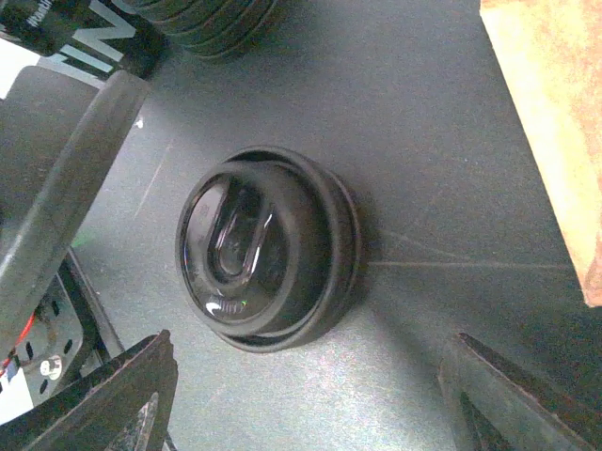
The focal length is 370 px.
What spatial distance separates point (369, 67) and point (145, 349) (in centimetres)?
15.2

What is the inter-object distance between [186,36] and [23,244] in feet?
0.592

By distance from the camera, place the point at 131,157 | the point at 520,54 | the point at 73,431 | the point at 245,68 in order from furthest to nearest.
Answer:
the point at 131,157
the point at 245,68
the point at 520,54
the point at 73,431

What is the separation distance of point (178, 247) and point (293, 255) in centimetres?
6.0

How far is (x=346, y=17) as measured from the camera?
0.609ft

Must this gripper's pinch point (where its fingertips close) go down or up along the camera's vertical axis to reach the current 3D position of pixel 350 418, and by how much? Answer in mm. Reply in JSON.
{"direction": "down", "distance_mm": 41}

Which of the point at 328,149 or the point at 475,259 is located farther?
the point at 328,149

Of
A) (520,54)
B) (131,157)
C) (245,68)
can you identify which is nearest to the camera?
(520,54)

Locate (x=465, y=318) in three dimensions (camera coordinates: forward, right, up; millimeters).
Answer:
(129, 59, -32)

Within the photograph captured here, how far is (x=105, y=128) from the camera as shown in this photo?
0.075m

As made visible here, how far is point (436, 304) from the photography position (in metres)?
0.134

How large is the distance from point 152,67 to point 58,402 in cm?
26.6

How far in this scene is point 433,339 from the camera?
13.3 centimetres

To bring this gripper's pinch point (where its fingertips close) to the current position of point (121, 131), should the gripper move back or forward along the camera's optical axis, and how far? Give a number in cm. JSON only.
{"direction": "back", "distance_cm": 1.8}

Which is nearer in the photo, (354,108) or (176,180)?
(354,108)

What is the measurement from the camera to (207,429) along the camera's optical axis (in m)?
0.177

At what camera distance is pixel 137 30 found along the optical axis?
24.8cm

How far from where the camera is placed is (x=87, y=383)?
0.068m

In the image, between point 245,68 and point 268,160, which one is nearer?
point 268,160

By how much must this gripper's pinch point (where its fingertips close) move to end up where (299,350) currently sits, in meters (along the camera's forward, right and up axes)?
(0.064, -0.002, -0.021)

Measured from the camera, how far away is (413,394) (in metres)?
0.132

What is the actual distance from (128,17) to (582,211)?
0.271 meters

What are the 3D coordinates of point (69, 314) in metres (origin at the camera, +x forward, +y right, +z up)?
(0.245, -0.153, -0.059)

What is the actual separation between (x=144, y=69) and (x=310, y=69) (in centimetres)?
14.4

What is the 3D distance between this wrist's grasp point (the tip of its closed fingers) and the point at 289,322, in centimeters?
4.6

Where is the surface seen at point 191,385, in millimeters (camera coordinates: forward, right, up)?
(188, -54, -82)

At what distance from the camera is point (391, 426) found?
13.4 cm
